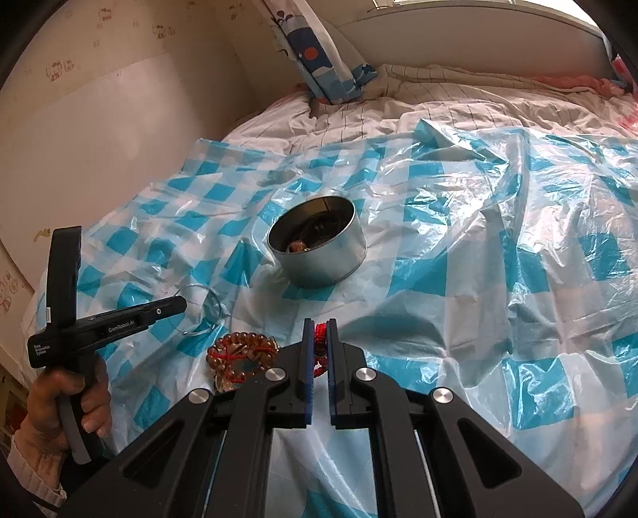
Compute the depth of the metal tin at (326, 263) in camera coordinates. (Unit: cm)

22.9 cm

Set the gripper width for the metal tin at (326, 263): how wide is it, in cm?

8.7 cm

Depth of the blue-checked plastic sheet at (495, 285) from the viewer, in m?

0.153 m

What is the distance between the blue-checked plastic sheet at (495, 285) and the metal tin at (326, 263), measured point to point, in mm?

149 mm

